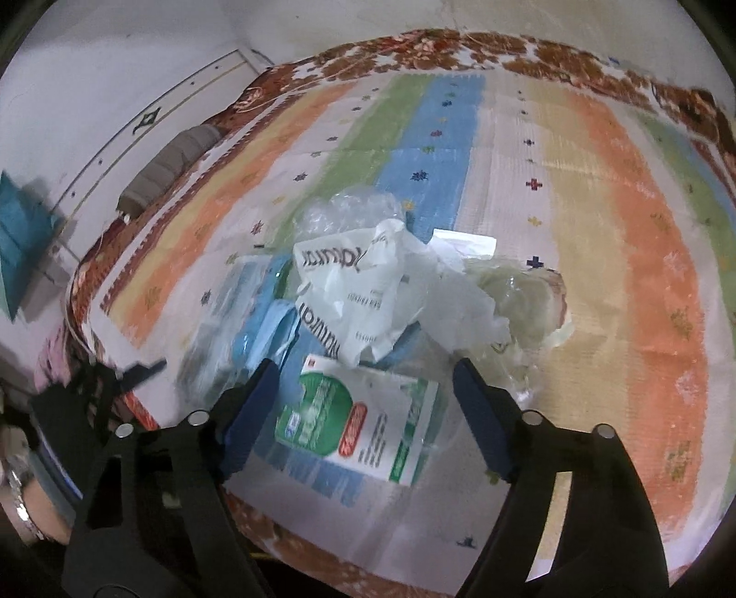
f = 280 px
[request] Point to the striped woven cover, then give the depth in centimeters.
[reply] (598, 193), 24 cm
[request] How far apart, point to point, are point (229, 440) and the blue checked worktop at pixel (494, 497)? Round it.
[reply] not in frame
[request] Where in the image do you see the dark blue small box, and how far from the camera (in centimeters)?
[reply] no dark blue small box in view
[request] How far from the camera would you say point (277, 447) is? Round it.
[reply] 19 cm
